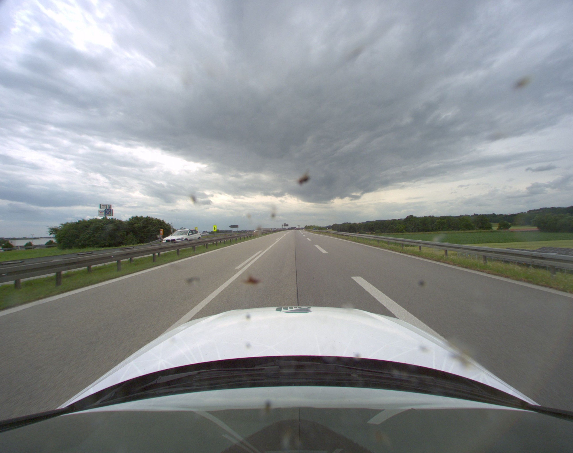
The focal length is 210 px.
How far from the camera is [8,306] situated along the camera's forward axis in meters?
4.26

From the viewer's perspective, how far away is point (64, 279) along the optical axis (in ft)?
22.6

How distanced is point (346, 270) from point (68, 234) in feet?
161

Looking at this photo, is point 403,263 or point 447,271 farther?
point 403,263

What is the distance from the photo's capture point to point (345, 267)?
7794mm

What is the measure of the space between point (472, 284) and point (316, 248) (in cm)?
984

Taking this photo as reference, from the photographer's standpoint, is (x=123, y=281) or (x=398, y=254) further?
(x=398, y=254)

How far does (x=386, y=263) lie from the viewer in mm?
8710

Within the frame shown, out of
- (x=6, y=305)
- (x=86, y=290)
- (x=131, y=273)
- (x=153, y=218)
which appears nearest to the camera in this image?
(x=6, y=305)

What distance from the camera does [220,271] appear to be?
25.2 ft

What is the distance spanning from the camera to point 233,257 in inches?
438

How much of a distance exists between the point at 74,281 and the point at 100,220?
4189 centimetres

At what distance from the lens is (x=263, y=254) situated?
12.1 m

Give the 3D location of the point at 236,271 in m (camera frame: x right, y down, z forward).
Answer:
(-1.89, 1.60, 7.54)

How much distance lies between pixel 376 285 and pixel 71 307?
6.53 meters

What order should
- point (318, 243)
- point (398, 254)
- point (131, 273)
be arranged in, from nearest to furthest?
point (131, 273), point (398, 254), point (318, 243)

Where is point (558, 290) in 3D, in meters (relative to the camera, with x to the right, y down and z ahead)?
(5.99, 1.44, 4.80)

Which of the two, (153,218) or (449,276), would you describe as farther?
(153,218)

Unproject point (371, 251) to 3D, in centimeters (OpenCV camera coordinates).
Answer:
(479, 154, 1260)

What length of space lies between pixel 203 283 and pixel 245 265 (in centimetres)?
284

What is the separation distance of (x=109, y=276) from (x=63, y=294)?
1.82 m

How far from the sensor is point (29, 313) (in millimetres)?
3936

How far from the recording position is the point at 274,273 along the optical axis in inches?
282
